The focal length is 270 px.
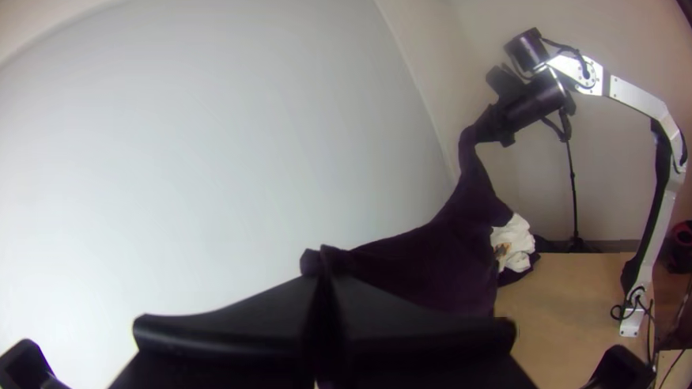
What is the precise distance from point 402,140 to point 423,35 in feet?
2.293

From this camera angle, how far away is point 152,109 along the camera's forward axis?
0.523 meters

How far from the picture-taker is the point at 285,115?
740 millimetres

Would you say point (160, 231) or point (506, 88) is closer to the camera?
point (506, 88)

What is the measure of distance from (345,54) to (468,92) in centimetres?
92.6

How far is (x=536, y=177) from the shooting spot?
5.408ft

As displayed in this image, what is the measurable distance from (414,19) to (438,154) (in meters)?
0.761

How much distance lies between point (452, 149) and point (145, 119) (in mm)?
1247

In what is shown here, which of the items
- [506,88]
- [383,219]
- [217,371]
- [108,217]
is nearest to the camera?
[217,371]

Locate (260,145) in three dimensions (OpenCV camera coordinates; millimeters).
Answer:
(-223, -130, 687)

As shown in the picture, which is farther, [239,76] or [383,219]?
[383,219]

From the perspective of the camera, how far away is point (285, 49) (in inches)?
29.88

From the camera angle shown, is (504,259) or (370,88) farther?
(370,88)

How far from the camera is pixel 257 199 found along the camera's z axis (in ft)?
2.194

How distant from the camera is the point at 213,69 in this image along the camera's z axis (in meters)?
0.622

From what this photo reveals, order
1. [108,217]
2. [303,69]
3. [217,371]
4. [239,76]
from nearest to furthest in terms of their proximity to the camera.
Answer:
1. [217,371]
2. [108,217]
3. [239,76]
4. [303,69]

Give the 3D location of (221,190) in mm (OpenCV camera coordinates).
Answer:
(-301, -11, 615)

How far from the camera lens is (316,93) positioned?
810mm

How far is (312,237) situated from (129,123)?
583 millimetres

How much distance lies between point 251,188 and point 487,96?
172.4cm

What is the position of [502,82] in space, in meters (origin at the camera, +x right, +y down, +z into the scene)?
(0.239, -0.170, 0.339)

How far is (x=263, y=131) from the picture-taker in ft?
2.286

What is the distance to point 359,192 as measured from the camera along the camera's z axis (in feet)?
2.860
